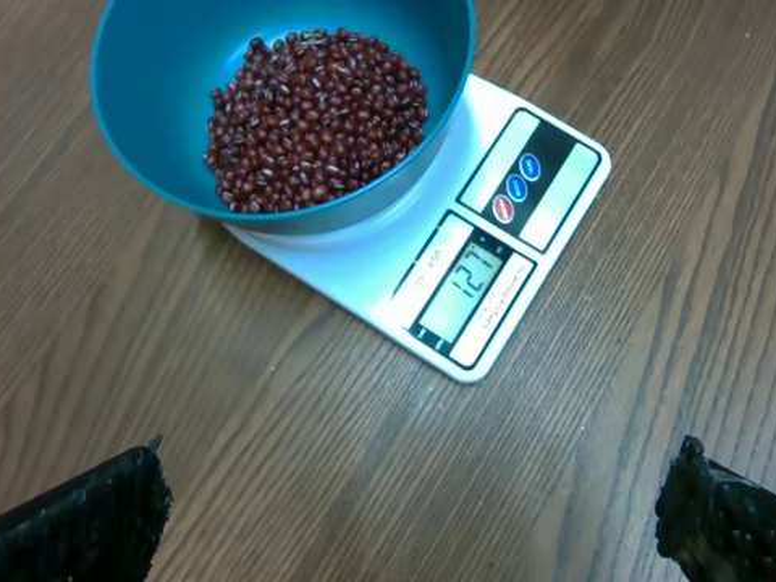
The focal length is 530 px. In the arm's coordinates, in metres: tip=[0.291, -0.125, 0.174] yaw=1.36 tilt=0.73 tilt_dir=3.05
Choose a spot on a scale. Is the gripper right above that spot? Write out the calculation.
Scale: pixel (434, 269)
Spot straight below the gripper: (457, 454)
Error right in the picture ≈ -0.011 m
Error up in the picture ≈ 0.094 m
Picture right, in the arm's axes = (cos(yaw), sin(yaw)) = (cos(1.36), sin(1.36)) = (0.209, 0.978)
Picture up, in the arm's axes = (-sin(yaw), cos(yaw)) = (-0.978, 0.209)
Move = error right × picture right + error up × picture up = -0.011 × (0.209, 0.978) + 0.094 × (-0.978, 0.209) = (-0.094, 0.009) m
Goal = tip + move = (0.291, -0.125) + (-0.094, 0.009) = (0.197, -0.116) m
Length of the move = √((-0.094)² + 0.009²) = 0.094 m
Lined up (within 0.02 m)? 0.094 ≥ 0.02, so no
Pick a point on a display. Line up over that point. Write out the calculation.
Display: pixel (459, 293)
Spot straight below the gripper: (457, 454)
Error right in the picture ≈ 0.002 m
Error up in the picture ≈ 0.080 m
Picture right, in the arm's axes = (cos(yaw), sin(yaw)) = (cos(1.36), sin(1.36)) = (0.209, 0.978)
Picture up, in the arm's axes = (-sin(yaw), cos(yaw)) = (-0.978, 0.209)
Move = error right × picture right + error up × picture up = 0.002 × (0.209, 0.978) + 0.080 × (-0.978, 0.209) = (-0.078, 0.019) m
Goal = tip + move = (0.291, -0.125) + (-0.078, 0.019) = (0.213, -0.106) m
Length of the move = √((-0.078)² + 0.019²) = 0.080 m
Lined up before the move (within 0.02 m)? 0.080 ≥ 0.02, so no
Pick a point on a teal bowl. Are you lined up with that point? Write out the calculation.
Teal bowl: pixel (172, 42)
Spot straight below the gripper: (457, 454)
Error right in the picture ≈ -0.139 m
Error up in the picture ≈ 0.197 m
Picture right, in the arm's axes = (cos(yaw), sin(yaw)) = (cos(1.36), sin(1.36)) = (0.209, 0.978)
Picture up, in the arm's axes = (-sin(yaw), cos(yaw)) = (-0.978, 0.209)
Move = error right × picture right + error up × picture up = -0.139 × (0.209, 0.978) + 0.197 × (-0.978, 0.209) = (-0.222, -0.095) m
Goal = tip + move = (0.291, -0.125) + (-0.222, -0.095) = (0.069, -0.220) m
Length of the move = √((-0.222)² + (-0.095)²) = 0.241 m
Lined up (within 0.02 m)? 0.241 ≥ 0.02, so no
